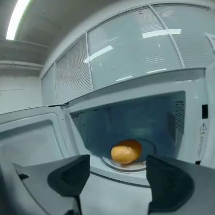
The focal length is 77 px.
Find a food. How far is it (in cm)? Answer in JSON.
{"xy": [126, 151], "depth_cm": 18.4}
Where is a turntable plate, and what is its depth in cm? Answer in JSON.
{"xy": [133, 166], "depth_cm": 18.6}
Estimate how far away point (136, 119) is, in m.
0.405
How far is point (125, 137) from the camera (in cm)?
40.6
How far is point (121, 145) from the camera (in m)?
0.200
